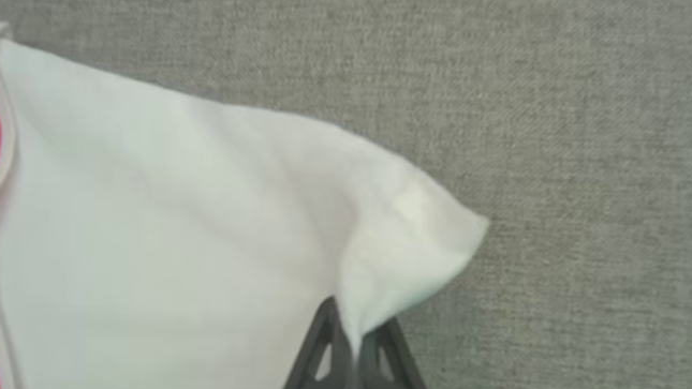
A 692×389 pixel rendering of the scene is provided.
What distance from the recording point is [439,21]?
0.127 meters

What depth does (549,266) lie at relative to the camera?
11.3 centimetres

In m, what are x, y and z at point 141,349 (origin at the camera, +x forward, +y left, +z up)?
(0.115, 0.047, -0.035)

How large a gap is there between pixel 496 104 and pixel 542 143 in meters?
0.013

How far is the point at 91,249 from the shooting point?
122 millimetres

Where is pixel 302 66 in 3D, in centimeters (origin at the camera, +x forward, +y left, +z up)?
(12.9, 1.1, 3.0)

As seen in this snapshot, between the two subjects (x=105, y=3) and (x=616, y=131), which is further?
(x=105, y=3)

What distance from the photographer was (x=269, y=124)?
0.395ft

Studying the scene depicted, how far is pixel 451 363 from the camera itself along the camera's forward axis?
0.112m

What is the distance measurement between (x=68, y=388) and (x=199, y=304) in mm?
38

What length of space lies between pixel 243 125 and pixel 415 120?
39 millimetres

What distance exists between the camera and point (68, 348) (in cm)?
11.8

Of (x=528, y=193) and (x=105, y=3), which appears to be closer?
(x=528, y=193)

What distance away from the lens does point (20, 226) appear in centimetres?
12.5

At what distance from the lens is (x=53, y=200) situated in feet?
0.413

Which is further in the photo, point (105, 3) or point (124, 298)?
point (105, 3)

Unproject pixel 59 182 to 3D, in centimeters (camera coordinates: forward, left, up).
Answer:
(12.7, 7.0, 0.3)

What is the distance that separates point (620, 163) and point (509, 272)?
0.034 metres

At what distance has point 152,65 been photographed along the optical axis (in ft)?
0.439

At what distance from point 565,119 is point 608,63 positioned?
16 millimetres

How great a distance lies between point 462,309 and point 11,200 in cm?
11.1
